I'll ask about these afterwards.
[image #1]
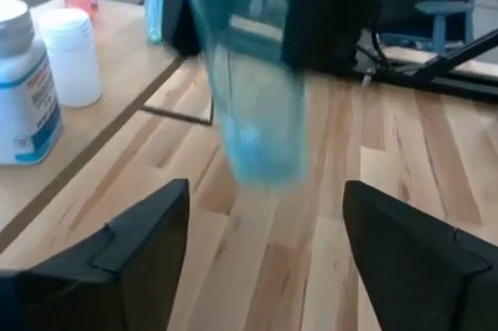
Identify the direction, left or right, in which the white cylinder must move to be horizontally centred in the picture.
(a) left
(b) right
b

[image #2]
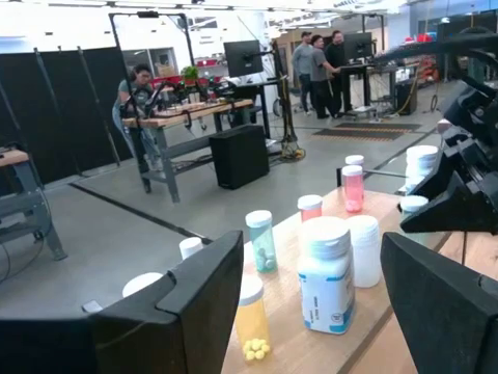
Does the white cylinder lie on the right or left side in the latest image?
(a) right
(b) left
a

